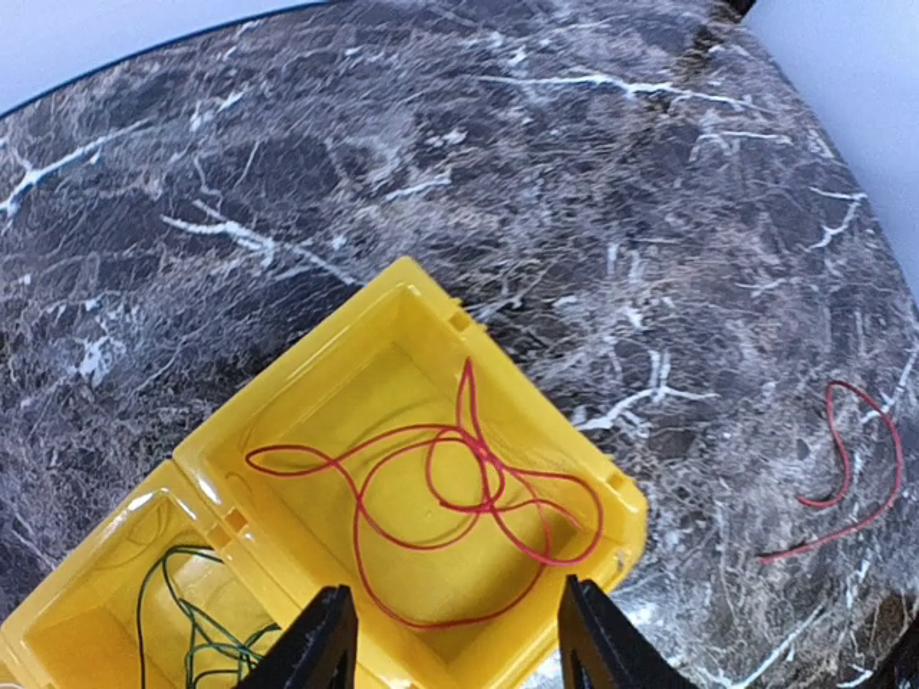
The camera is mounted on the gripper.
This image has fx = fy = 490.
The end yellow bin @ column 72, row 635 lies to the gripper's left.
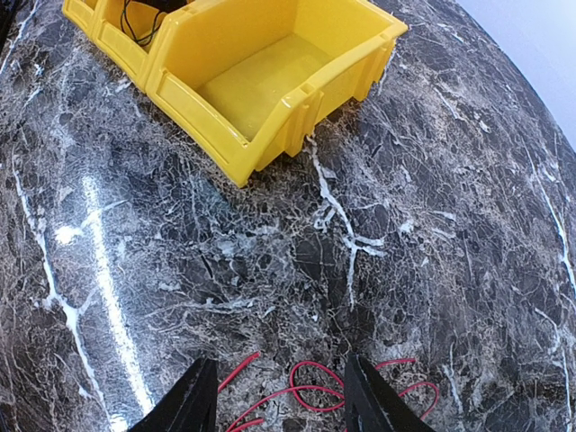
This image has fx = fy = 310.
The end yellow bin @ column 247, row 72 lies to the gripper's left.
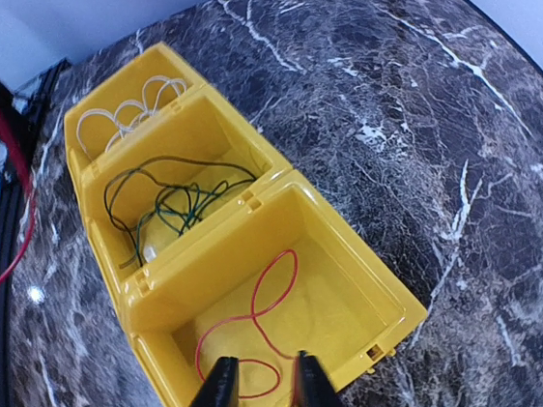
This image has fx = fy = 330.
The yellow bin @ column 347, row 311 lies to the gripper's right.
